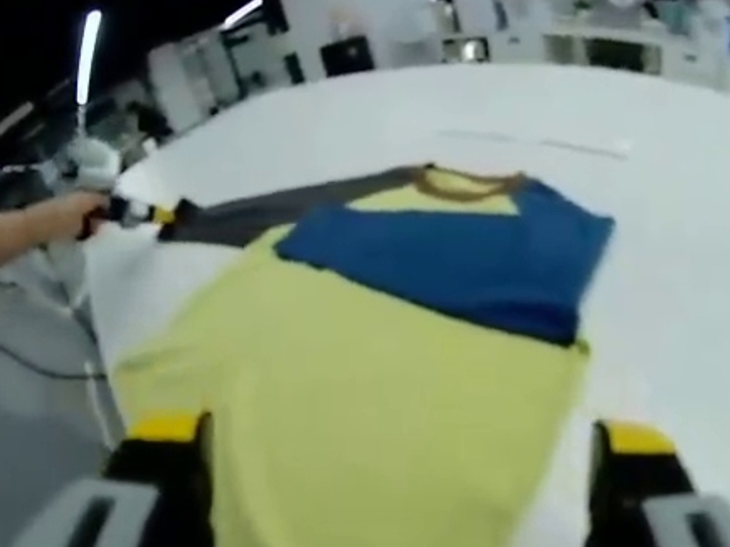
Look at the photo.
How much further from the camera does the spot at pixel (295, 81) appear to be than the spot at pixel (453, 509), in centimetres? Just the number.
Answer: 310.7
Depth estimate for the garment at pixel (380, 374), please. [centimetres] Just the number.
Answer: 22.6
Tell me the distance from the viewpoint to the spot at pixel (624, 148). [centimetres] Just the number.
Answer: 35.5
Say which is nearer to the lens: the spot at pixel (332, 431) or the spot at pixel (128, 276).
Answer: spot at pixel (332, 431)
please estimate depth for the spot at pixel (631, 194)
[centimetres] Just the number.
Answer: 28.6
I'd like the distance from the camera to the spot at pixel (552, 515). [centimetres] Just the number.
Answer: 12.6
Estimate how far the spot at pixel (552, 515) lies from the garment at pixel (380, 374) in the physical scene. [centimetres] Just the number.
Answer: 13.9
